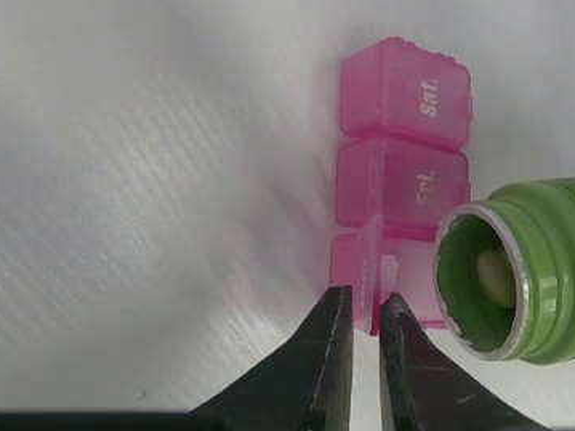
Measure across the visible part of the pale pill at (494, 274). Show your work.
True size ≈ 1.5 cm
Edges: (490, 251), (501, 306)
Size in the image = √((501 − 490)² + (306 − 251)²) = 56 px
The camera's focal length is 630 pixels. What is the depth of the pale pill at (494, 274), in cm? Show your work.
Depth = focal length × true size / size in the image = 630 × 1.5 / 56 = 16.9 cm
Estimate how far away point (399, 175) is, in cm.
18.2
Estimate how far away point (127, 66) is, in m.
0.160
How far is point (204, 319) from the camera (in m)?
0.170
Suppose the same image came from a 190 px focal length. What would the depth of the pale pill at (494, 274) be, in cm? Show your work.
Depth = focal length × true size / size in the image = 190 × 1.5 / 56 = 5.1 cm
